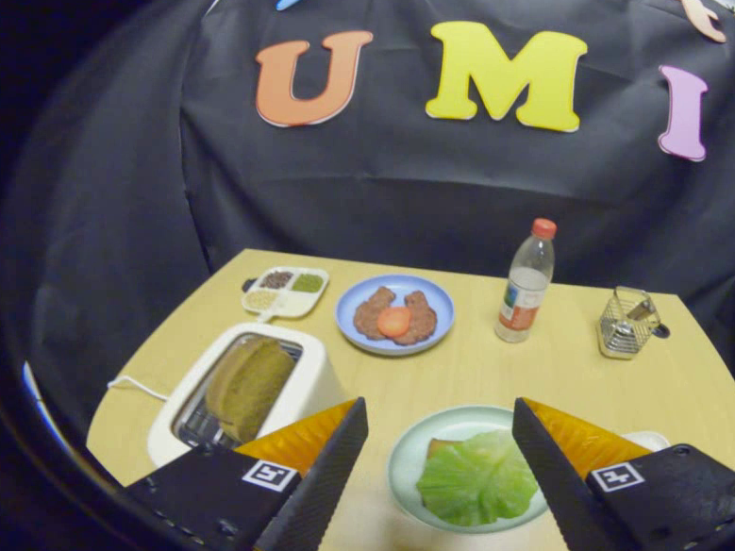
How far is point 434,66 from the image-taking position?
0.517 m

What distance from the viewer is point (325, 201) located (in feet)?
2.501

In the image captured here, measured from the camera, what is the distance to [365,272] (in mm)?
667

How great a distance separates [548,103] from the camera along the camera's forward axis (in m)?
0.479

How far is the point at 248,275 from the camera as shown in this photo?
0.698 m

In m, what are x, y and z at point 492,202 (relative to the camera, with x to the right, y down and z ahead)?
(0.287, -0.200, 0.651)

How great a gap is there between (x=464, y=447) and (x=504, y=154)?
655mm

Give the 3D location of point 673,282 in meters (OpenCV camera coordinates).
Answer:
(0.895, 0.030, 0.559)

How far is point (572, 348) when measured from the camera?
41.5cm

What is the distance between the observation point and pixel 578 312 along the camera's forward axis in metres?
0.492

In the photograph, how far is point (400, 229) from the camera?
2.467 feet

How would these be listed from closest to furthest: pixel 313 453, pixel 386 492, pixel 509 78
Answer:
pixel 313 453 → pixel 386 492 → pixel 509 78

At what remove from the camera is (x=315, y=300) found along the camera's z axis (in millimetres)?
564

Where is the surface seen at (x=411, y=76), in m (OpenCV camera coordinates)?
(0.063, -0.517, 0.545)

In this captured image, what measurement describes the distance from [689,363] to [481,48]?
896 millimetres

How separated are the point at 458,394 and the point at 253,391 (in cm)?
28.1

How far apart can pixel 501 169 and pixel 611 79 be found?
16.07 inches

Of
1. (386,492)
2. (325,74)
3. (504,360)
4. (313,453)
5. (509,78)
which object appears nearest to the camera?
(313,453)

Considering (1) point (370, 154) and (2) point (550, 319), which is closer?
(2) point (550, 319)

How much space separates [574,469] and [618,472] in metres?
0.017

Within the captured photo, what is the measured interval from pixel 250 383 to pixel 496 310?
46.0 centimetres

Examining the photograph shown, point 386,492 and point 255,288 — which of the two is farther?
point 255,288

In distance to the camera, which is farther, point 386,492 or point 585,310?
point 585,310
